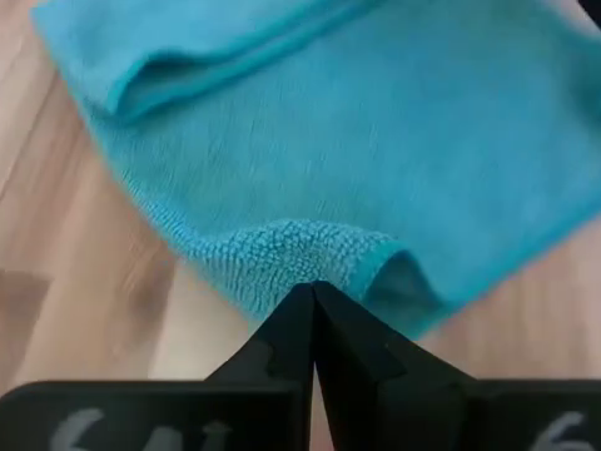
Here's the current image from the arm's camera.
distance from camera to point [264, 117]? around 16.2 centimeters
distance from camera to point [258, 291]? around 12.7 centimeters
distance from camera to point [517, 372]? around 12.6 centimeters
distance from camera to point [283, 226]? around 13.0 centimeters
distance from camera to point [446, 207]? around 14.7 centimeters
